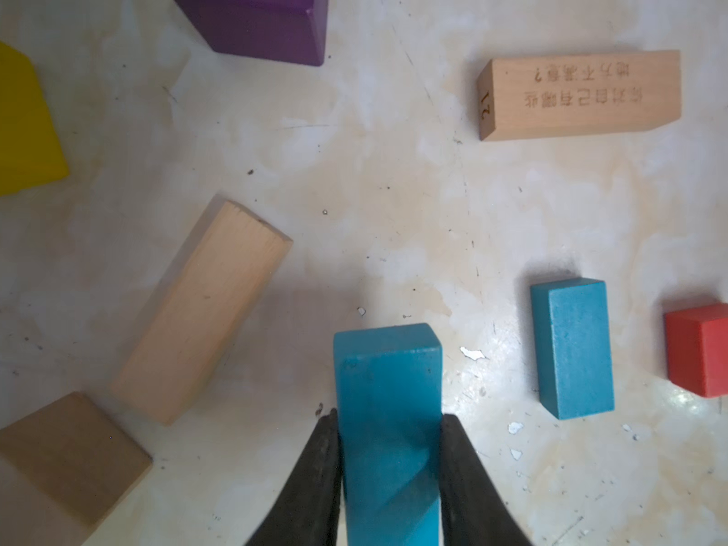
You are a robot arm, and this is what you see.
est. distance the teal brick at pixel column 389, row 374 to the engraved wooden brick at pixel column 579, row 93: 11 centimetres
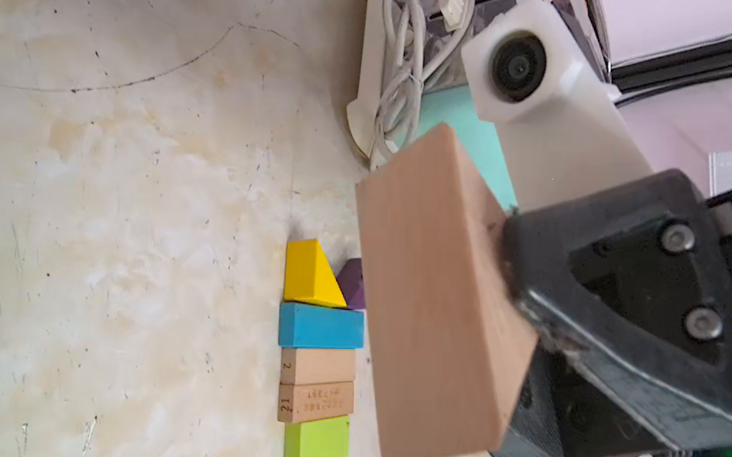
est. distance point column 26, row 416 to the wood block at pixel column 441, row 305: 23 centimetres
